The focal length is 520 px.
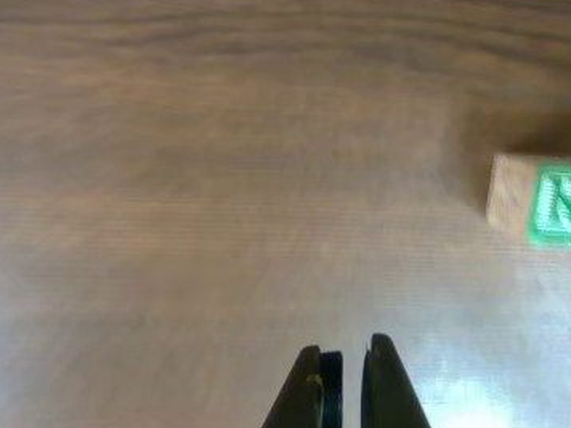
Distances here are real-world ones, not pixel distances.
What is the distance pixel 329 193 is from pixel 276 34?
0.063m

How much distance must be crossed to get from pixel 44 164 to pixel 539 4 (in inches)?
7.76

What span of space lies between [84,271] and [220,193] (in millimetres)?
58

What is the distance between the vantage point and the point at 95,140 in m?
0.191

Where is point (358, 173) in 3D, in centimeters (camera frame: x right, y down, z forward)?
(2.9, -1.6, 20.4)

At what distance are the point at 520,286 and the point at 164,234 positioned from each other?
0.154 metres

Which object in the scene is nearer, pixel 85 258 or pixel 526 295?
pixel 85 258

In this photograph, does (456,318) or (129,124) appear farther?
(456,318)

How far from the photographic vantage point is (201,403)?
0.222 meters

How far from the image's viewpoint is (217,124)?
19.4cm

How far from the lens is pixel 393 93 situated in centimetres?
19.8

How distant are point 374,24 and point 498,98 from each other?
5.9 cm

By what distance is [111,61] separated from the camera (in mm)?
185

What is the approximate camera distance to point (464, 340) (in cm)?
22.9

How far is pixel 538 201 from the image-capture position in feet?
0.607

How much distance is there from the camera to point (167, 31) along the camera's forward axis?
0.603 ft

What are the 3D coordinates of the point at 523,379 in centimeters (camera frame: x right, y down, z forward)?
(11.1, 7.7, 23.7)

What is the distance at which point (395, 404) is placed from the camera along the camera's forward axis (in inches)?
2.83

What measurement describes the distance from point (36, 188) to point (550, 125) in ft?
0.662

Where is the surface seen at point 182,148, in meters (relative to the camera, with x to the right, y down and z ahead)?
(-0.038, -0.024, 0.195)

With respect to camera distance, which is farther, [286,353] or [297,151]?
[286,353]
